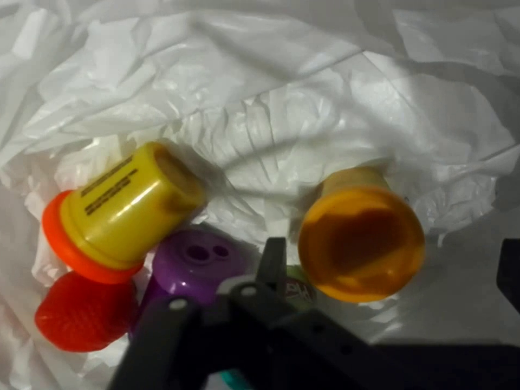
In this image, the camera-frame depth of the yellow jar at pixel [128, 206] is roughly 0.171 m.
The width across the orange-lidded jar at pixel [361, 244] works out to 0.051 m.
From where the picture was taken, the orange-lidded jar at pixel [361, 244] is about 0.161 m away.
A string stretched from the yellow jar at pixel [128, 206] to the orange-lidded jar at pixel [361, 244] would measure 0.100 m.
